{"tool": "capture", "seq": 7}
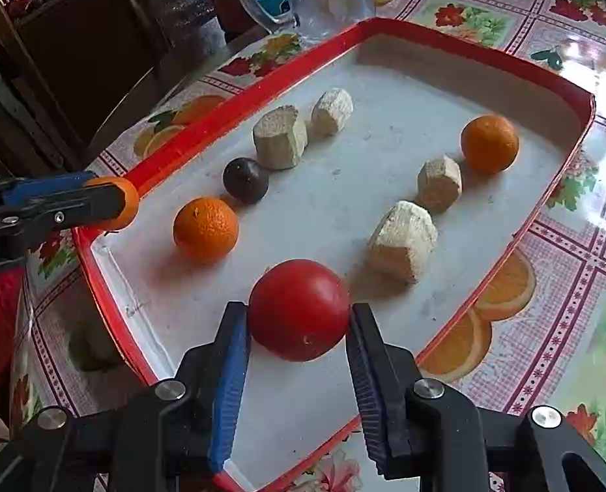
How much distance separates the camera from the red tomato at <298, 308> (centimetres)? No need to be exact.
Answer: Maybe 11 cm.
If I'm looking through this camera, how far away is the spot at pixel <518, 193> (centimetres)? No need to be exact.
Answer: I'd say 20 cm.
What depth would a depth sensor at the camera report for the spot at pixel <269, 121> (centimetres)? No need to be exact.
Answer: The camera is 25 cm from the spot at pixel <269, 121>.
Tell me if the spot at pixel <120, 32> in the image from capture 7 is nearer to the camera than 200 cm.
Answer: Yes.
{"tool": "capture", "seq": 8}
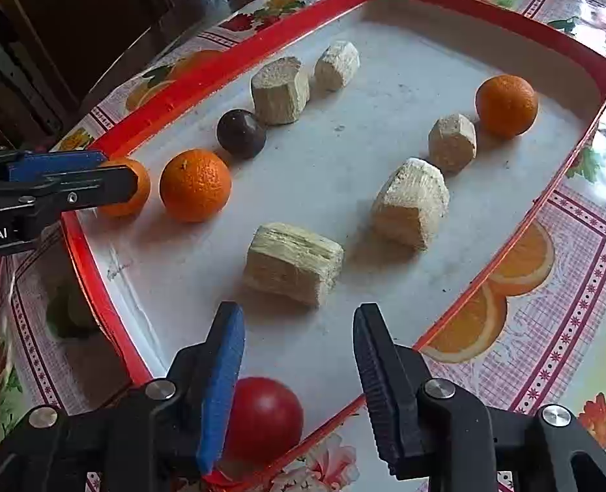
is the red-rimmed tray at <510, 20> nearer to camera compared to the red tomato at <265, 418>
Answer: No.
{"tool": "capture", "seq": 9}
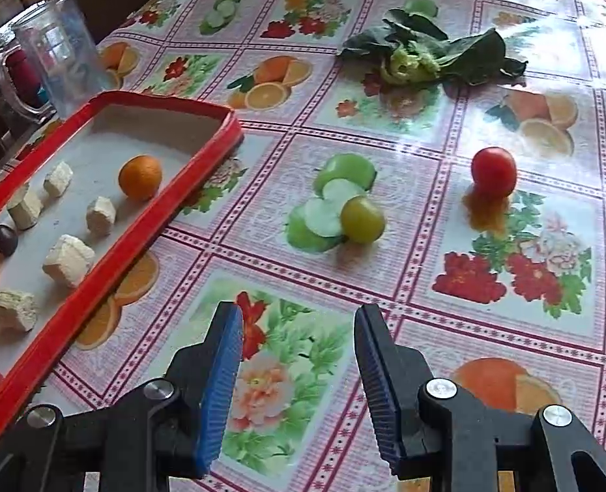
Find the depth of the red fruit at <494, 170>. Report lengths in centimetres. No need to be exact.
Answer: The camera is 22 cm from the red fruit at <494, 170>.
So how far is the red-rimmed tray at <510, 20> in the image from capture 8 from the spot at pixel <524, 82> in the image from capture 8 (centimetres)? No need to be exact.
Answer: About 9 cm.
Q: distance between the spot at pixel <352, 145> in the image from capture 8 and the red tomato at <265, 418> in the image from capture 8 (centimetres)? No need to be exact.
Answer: The distance is about 15 cm.
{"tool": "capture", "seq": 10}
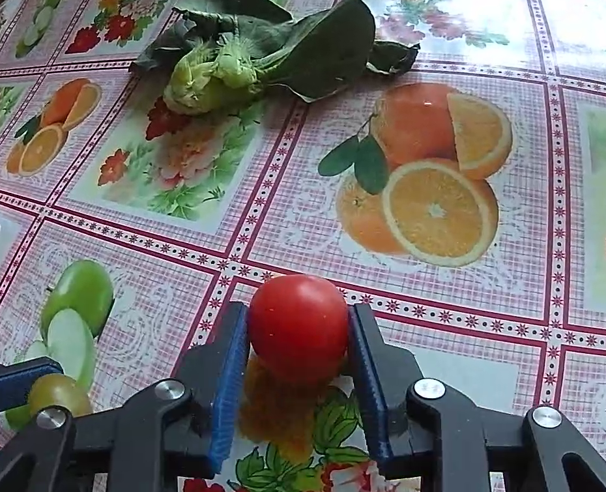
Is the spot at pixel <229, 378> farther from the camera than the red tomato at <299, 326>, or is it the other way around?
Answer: The red tomato at <299, 326> is further.
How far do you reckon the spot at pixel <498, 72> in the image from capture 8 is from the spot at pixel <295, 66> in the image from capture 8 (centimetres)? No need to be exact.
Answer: 13 cm
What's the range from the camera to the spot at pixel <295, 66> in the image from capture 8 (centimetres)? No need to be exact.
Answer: 21 cm from the camera.
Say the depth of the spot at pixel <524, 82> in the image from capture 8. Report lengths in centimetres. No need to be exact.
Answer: Maybe 17 cm.
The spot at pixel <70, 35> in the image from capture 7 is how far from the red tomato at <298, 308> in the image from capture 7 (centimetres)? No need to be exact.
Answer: Around 120 cm, point to point.
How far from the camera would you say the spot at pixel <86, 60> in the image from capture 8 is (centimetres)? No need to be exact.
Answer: Approximately 98 cm.
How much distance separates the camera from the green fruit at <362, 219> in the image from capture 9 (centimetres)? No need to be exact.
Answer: Its depth is about 22 cm.
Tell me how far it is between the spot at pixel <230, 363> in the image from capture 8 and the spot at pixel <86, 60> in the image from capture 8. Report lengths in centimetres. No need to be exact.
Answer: About 123 cm.
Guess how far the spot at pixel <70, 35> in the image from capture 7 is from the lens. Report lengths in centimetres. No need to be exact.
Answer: Approximately 89 cm.
